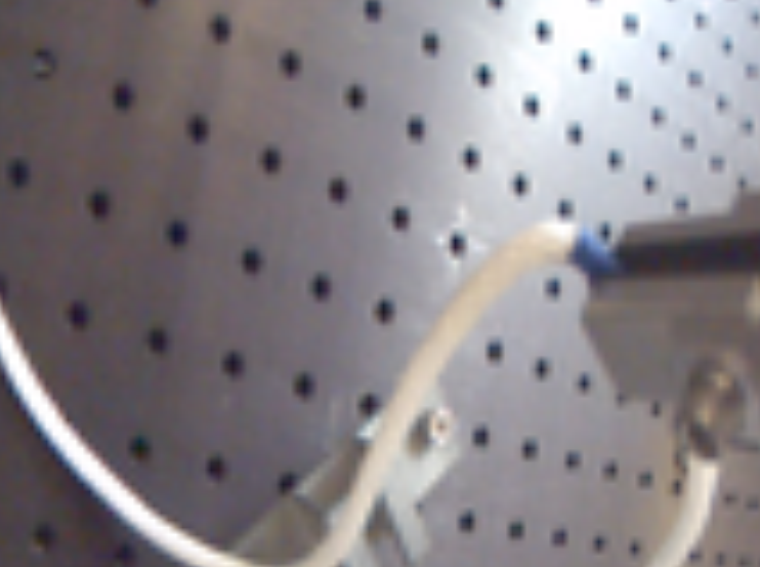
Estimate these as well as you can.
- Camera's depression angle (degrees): 60
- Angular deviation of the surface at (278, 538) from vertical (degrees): 85
